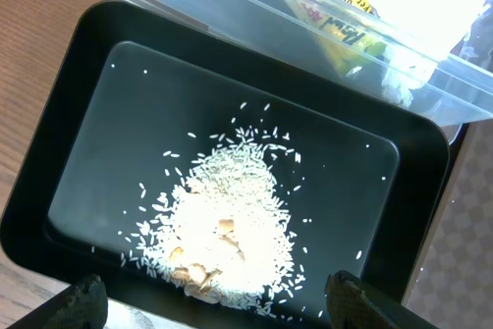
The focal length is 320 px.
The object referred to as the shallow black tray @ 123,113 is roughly 27.2 centimetres long.
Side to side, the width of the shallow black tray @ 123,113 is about 18.8 centimetres.
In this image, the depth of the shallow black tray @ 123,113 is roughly 24.6 centimetres.
